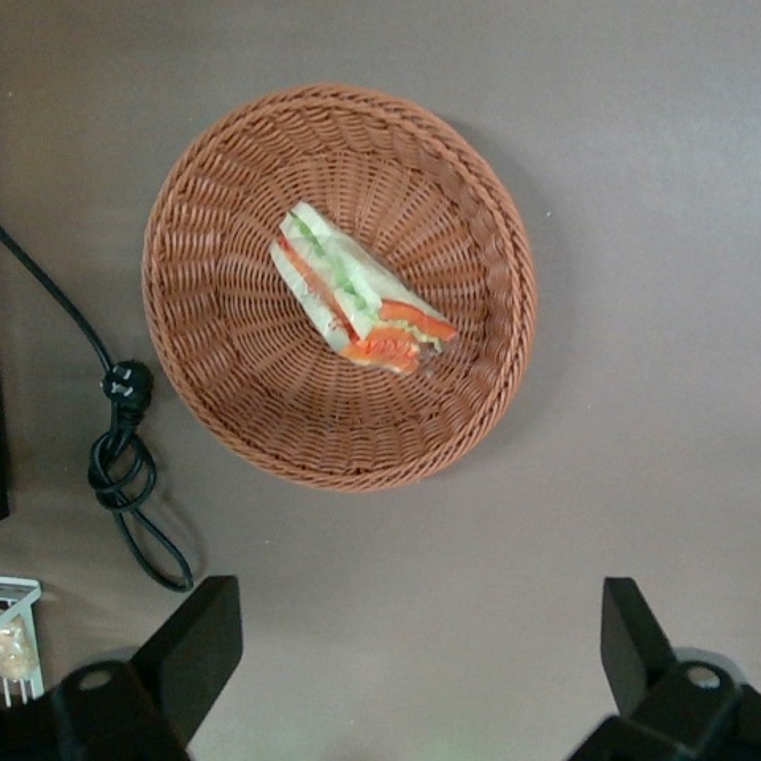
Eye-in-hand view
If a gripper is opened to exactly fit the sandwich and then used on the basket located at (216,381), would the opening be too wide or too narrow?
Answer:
too narrow
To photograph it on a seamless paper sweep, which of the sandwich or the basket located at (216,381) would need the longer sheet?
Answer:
the basket
